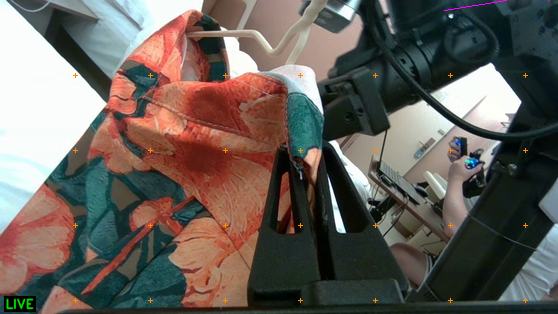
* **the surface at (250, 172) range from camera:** 17 centimeters
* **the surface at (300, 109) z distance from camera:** 12 centimeters
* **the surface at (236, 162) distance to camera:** 18 centimeters
